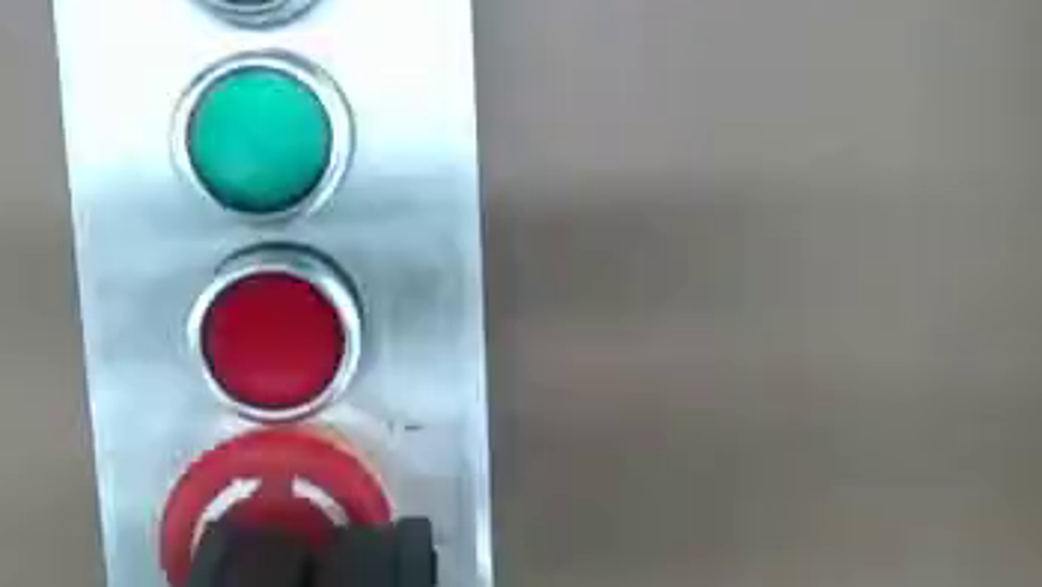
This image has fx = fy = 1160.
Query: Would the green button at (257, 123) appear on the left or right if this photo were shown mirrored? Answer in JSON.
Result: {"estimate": "right"}
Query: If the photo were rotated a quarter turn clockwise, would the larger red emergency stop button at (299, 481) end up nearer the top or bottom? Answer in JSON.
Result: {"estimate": "top"}
